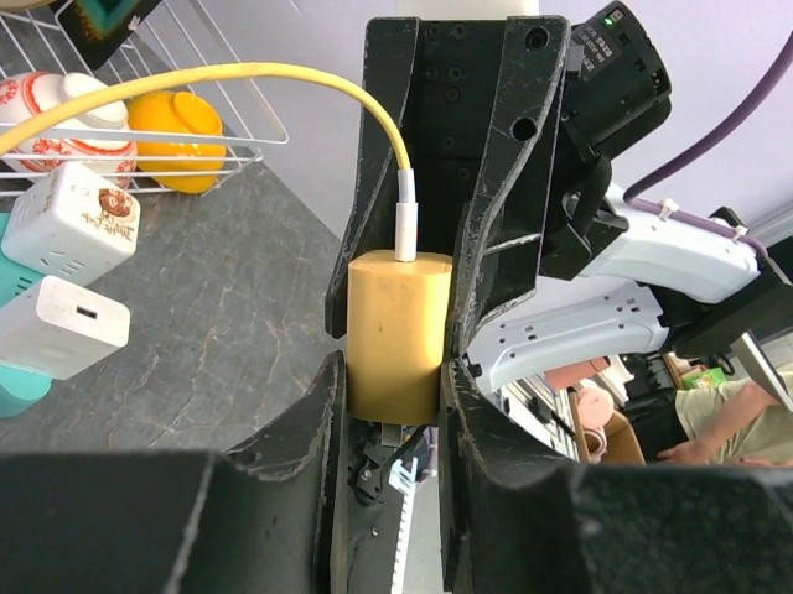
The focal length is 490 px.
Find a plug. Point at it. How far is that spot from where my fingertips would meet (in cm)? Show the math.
Where the fingertips would meet: at (398, 359), depth ≈ 14.9 cm
Plug: at (72, 225), depth ≈ 30.0 cm
Forward = object depth - fingertip depth = 30.0 - 14.9 = 15.1 cm
Right of the fingertips ≈ -20.5 cm
Down from the fingertips ≈ -6.4 cm
Distance = √(forward² + right² + down²) = √(15.1² + (-20.5)² + (-6.4)²) = 26.3 cm
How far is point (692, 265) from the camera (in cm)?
38.6
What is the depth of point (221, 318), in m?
0.48
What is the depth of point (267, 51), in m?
0.64
